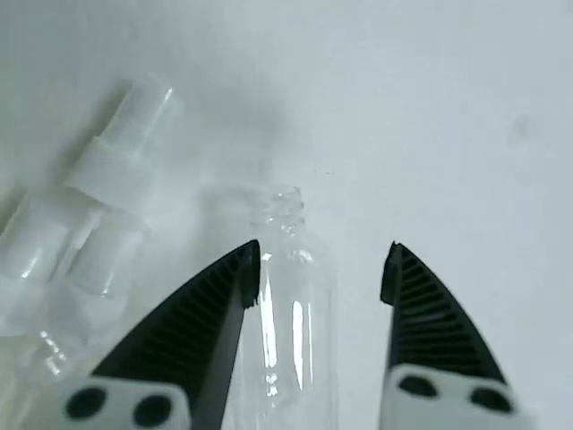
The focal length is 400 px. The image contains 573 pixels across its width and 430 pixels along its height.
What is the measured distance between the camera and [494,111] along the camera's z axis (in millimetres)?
218

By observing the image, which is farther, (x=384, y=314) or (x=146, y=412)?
(x=384, y=314)

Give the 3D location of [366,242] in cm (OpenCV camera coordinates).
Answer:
(3.6, 1.3, 20.2)

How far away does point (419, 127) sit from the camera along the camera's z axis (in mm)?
204

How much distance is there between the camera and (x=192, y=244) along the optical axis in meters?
0.175

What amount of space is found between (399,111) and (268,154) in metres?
0.070

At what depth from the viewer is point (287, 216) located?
18.7 centimetres

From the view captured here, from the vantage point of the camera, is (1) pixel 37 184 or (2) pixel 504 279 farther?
(2) pixel 504 279

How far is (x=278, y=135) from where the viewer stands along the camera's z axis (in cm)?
18.0

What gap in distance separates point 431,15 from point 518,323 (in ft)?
0.606

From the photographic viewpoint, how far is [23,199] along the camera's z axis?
151mm

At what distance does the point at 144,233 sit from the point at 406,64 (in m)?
0.145

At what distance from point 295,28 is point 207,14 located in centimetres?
3.8

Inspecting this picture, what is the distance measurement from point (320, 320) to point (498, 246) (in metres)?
0.114

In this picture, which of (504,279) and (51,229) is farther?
(504,279)

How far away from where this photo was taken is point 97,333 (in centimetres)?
16.5

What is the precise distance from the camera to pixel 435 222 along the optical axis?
0.214 meters

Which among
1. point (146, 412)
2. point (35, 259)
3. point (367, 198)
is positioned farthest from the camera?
point (367, 198)

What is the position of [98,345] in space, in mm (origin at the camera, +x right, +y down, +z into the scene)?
(-80, 53, 166)

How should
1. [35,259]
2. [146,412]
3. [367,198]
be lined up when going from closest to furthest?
[146,412] < [35,259] < [367,198]

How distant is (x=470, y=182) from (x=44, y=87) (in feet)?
0.662

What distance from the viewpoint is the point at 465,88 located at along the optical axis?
8.25 inches

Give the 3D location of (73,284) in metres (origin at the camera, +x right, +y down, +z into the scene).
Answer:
(-0.086, 0.027, 0.158)
